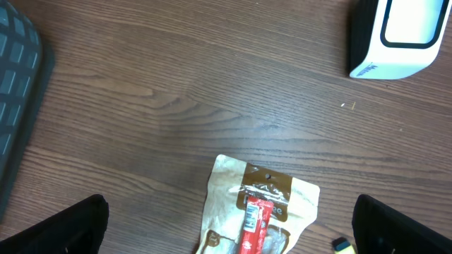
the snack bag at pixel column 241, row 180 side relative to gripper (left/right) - Right
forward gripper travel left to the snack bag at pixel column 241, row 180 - 18cm
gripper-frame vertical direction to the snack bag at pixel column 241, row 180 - Down
